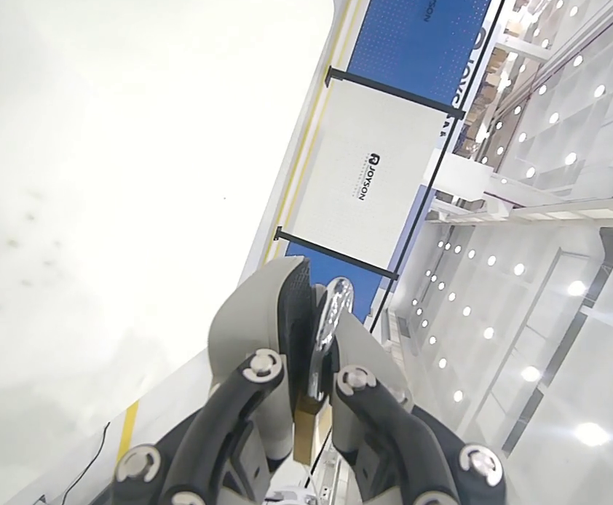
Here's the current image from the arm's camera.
* **the spot at pixel x=184, y=316 z distance from camera:** 48 cm
* **line length the spot at pixel x=184, y=316 to the spot at pixel x=91, y=265:** 22 cm
* **the spot at pixel x=91, y=265 camera distance:** 27 cm
* **lens-to-spot at pixel x=509, y=271 distance:** 792 cm
* **camera range to the spot at pixel x=376, y=258:** 319 cm
